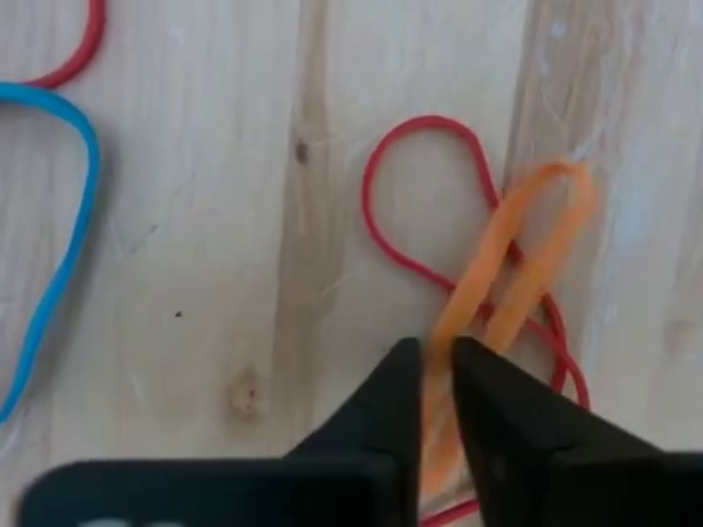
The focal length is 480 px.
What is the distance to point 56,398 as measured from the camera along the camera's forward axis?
0.337 feet

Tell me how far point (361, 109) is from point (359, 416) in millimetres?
61

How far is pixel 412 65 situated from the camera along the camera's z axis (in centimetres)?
9.7

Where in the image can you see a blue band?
[5, 264]

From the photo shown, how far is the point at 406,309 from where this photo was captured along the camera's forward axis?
104 millimetres

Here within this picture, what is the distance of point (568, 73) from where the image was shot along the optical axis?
9.9cm

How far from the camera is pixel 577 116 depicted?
100mm

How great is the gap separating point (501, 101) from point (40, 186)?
0.094 metres

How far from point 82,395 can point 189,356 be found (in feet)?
0.077

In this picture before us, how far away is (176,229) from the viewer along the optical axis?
9.9 cm

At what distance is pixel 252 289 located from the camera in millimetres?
102

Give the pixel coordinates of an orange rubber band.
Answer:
(525, 242)

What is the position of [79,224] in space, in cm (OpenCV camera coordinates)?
(-5.2, -0.7, 9.5)

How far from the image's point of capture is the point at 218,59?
0.095m

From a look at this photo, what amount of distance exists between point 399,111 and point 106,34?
0.057m

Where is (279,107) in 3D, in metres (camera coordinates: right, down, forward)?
(-0.014, -0.031, 0.097)

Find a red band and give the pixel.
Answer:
(407, 192)
